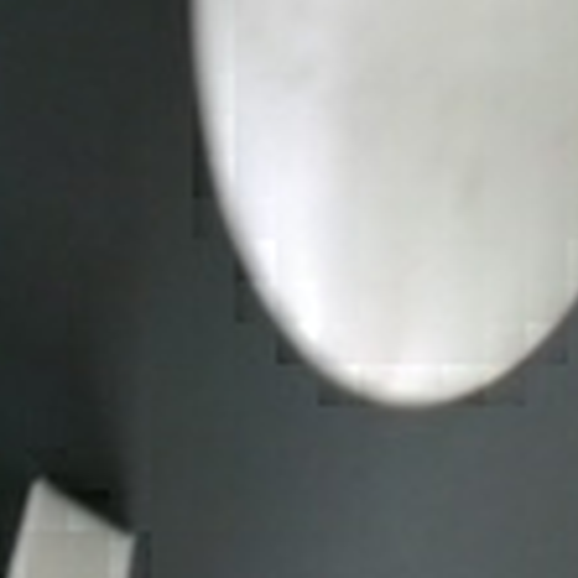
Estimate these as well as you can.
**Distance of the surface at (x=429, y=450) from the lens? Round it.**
Roughly 0.17 meters from the viewpoint.

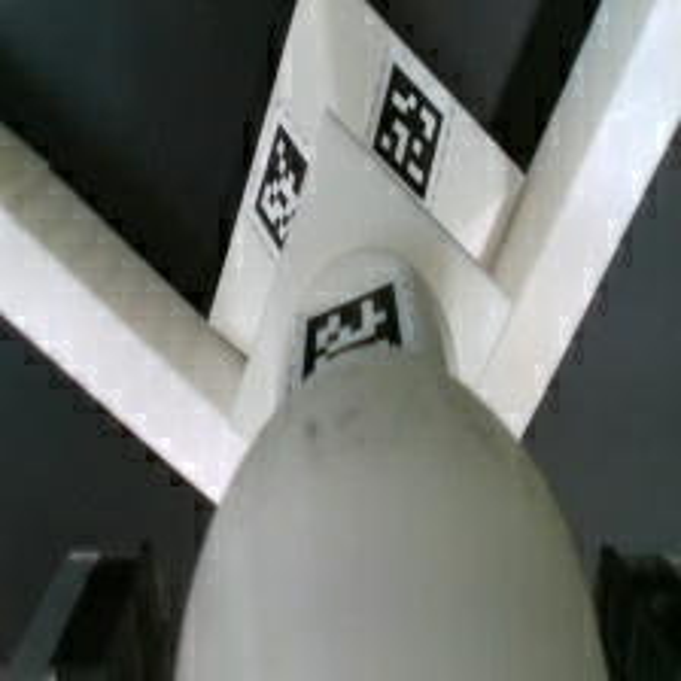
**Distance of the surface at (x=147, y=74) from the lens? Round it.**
Roughly 0.17 meters from the viewpoint.

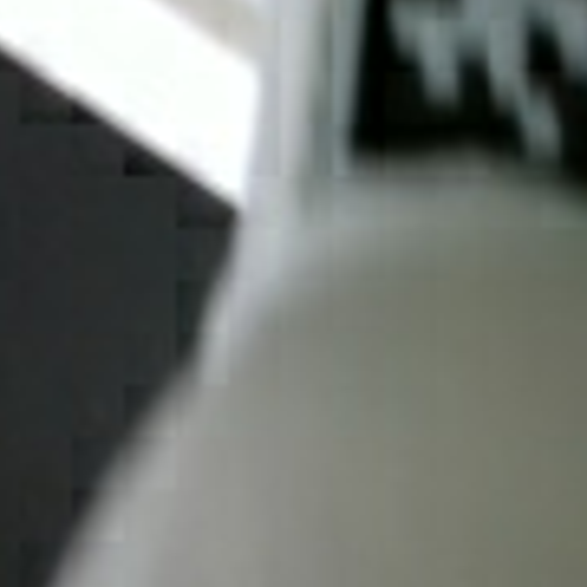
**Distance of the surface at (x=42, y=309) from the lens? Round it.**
Roughly 0.27 meters from the viewpoint.

